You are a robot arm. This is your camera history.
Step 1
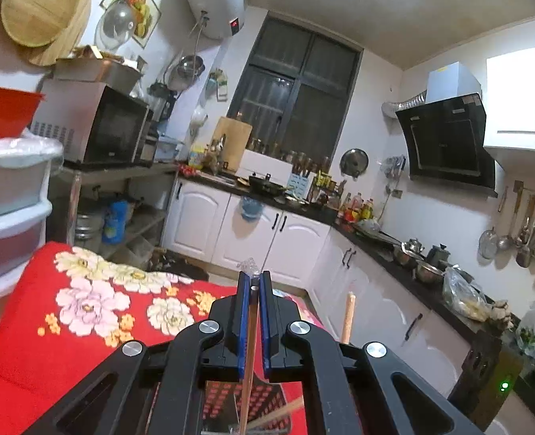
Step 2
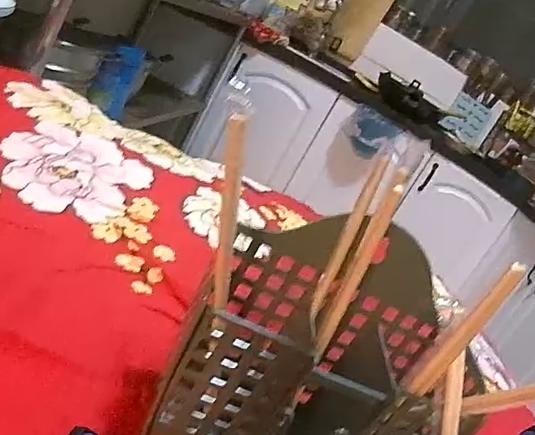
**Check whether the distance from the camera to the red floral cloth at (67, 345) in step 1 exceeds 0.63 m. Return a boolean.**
false

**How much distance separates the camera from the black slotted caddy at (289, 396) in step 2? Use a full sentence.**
The camera is 0.252 m from the black slotted caddy at (289, 396) in step 2.

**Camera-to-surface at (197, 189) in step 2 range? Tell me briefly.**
Somewhere near 0.568 m.

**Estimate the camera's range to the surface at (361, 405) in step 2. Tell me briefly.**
That's 0.257 m.

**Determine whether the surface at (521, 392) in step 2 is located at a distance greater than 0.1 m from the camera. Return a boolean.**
true

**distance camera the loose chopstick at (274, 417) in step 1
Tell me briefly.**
Its depth is about 0.233 m.

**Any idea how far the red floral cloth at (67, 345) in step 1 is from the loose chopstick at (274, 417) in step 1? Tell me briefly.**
approx 0.357 m

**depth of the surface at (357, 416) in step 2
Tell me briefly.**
Looks like 0.260 m.

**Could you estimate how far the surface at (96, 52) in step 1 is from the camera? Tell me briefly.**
It's about 0.514 m away.

